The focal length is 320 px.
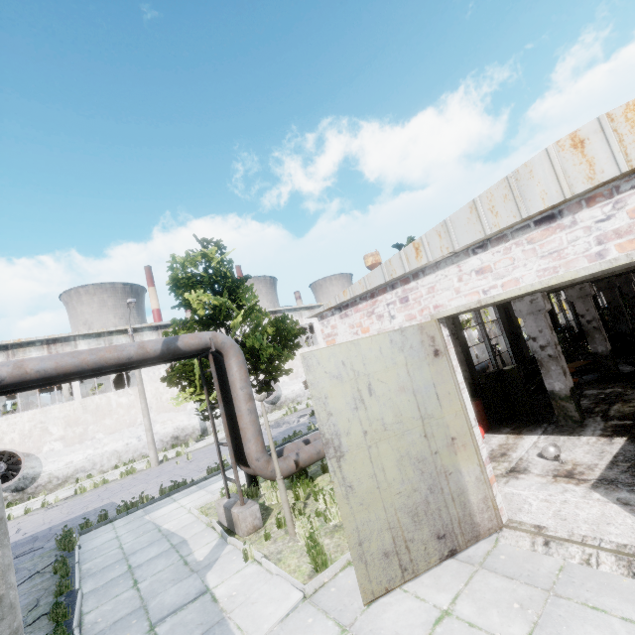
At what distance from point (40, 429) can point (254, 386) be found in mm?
19246

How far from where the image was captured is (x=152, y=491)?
47.2 ft

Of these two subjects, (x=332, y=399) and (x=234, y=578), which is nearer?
(x=332, y=399)

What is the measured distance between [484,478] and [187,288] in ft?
35.3

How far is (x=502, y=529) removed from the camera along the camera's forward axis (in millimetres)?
5621

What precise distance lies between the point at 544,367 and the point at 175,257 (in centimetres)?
1294

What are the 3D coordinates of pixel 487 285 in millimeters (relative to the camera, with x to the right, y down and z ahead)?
(2872, -544, 5359)

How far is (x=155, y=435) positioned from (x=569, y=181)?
27.6 meters

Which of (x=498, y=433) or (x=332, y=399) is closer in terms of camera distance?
(x=332, y=399)

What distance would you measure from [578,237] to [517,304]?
20.4 ft

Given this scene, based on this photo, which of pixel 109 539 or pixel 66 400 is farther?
pixel 66 400

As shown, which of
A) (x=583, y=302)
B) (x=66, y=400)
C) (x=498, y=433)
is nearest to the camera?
(x=498, y=433)

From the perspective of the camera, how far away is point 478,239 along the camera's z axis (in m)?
5.18

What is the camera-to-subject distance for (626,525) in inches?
195

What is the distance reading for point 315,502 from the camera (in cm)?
887

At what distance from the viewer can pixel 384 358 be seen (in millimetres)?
5617

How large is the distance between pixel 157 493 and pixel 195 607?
31.5 ft

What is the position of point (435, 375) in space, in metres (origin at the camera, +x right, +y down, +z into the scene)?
(2.16, 1.07, 5.84)

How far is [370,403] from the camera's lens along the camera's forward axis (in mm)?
5371

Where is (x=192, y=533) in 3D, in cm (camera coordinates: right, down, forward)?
(-352, 610, 898)

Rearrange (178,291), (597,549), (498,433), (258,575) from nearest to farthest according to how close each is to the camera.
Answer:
(597,549) < (258,575) < (498,433) < (178,291)

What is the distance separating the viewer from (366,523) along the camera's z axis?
195 inches

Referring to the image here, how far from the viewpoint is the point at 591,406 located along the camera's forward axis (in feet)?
33.7
